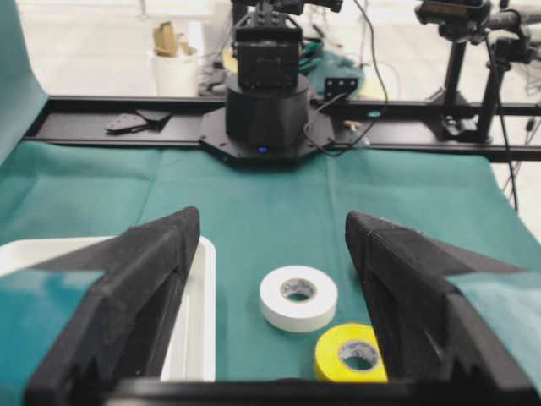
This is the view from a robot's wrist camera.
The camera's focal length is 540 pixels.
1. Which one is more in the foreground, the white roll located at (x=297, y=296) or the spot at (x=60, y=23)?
The white roll located at (x=297, y=296).
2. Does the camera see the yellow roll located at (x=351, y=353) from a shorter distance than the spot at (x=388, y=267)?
No.
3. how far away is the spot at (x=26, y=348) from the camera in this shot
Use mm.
91 millimetres.
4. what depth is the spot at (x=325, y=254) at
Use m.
0.615 metres.
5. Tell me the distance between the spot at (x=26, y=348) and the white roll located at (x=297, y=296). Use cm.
47.7 centimetres.
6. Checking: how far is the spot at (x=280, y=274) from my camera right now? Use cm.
54.8 centimetres.
